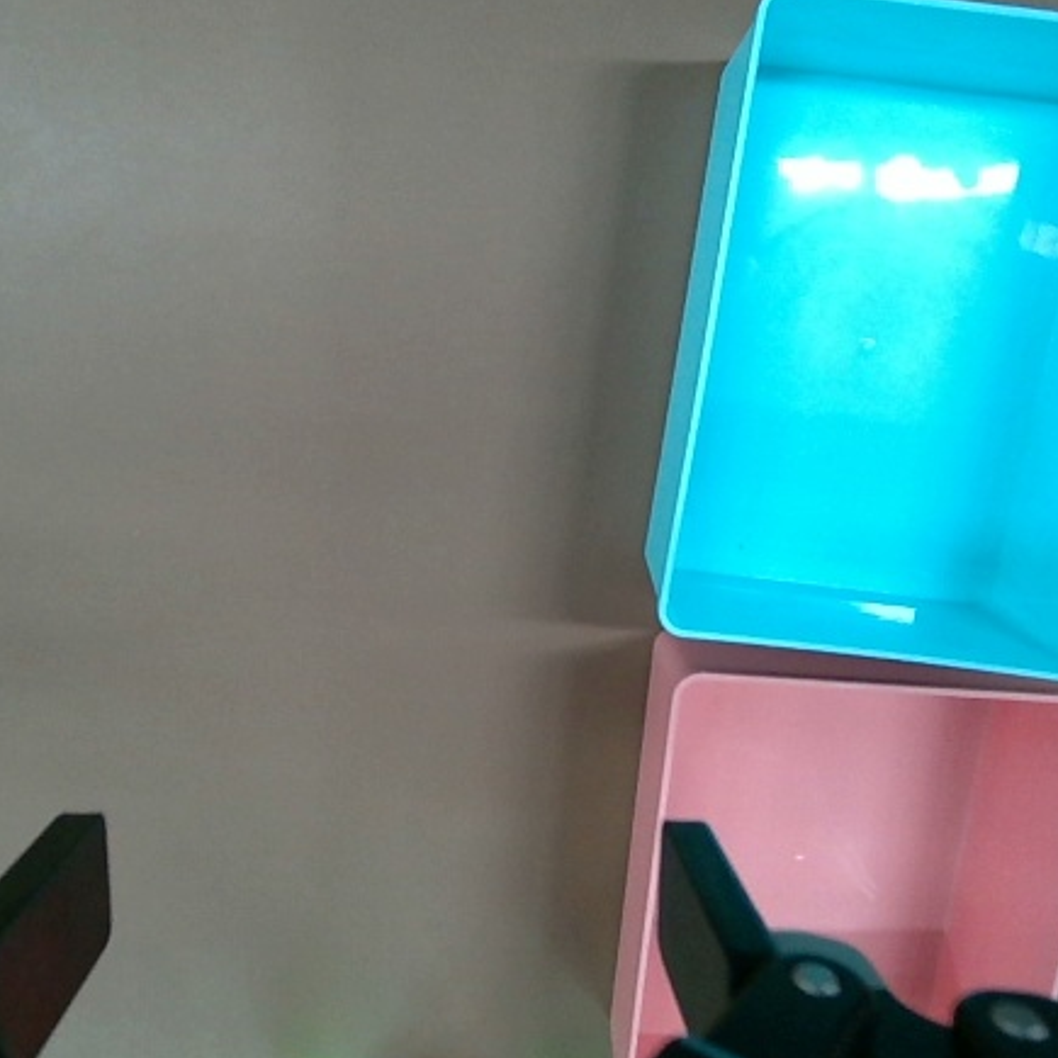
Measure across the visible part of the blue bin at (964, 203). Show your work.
Actual span ≈ 31.5 cm
Edges: (894, 658), (992, 6)
Span in pixels = sqrt((992 - 894)^2 + (658 - 6)^2) = 659 px
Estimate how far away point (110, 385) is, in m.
0.543
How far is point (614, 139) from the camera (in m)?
0.507
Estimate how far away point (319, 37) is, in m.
0.499
